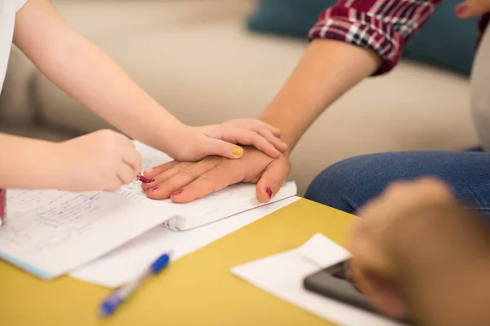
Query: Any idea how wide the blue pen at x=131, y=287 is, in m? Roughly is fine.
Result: Looks like 0.01 m.
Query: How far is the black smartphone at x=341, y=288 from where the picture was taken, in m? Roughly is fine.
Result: That's 0.88 m.
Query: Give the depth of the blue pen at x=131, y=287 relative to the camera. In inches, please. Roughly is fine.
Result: 35 in.
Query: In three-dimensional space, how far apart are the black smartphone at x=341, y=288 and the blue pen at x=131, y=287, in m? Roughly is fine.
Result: Looks like 0.21 m.
